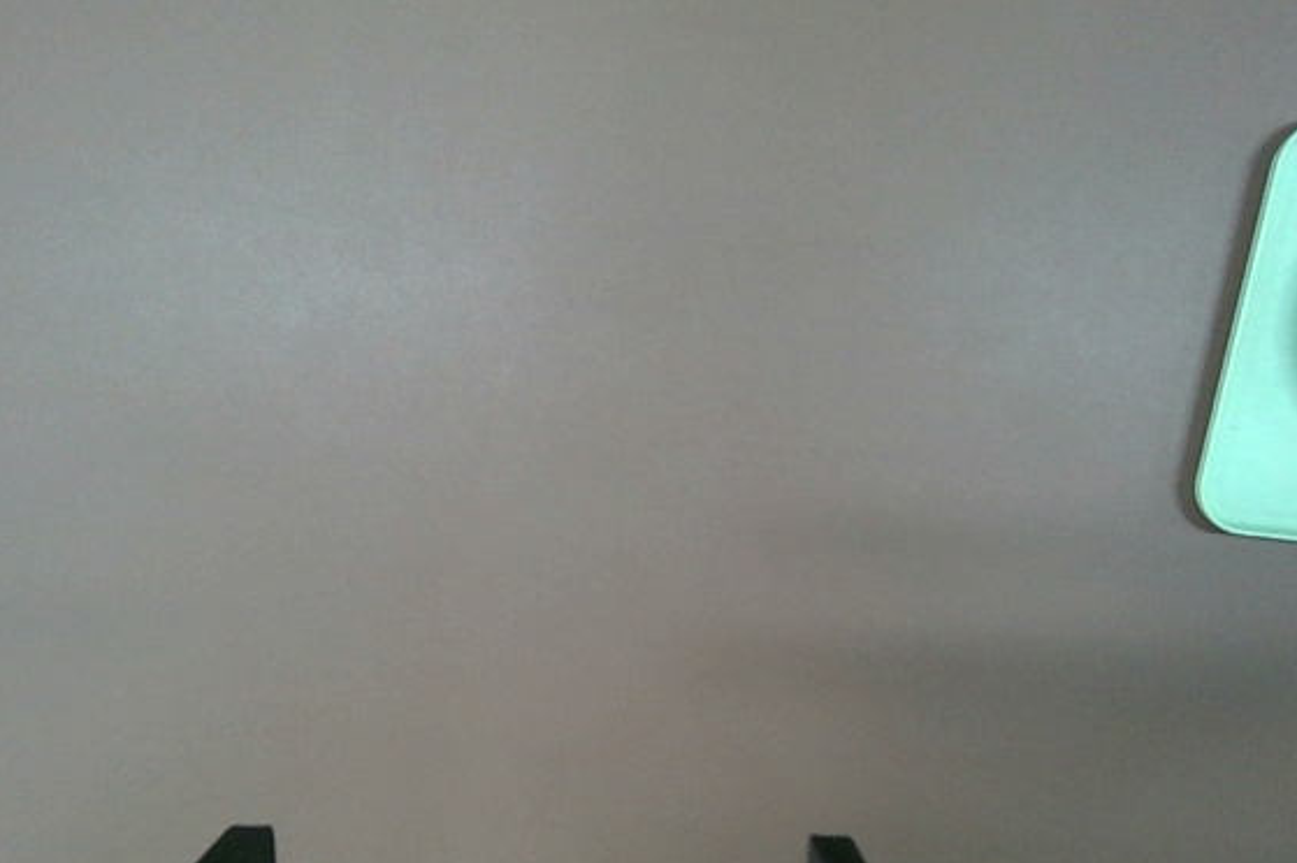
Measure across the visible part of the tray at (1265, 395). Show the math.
Actual size ≈ 22.7 cm
Opposite edges: (1263, 186), (1263, 537)
Size in the image = 537 - 186 = 351 px
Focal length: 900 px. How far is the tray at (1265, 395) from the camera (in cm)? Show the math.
Distance = focal length × actual size / size in the image = 900 × 22.7 / 351 = 58.2 cm
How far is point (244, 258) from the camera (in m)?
0.60
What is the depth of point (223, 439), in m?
0.62
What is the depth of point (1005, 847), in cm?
65.1
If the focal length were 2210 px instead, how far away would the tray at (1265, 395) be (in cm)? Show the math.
Distance = focal length × actual size / size in the image = 2210 × 22.7 / 351 = 142.9 cm
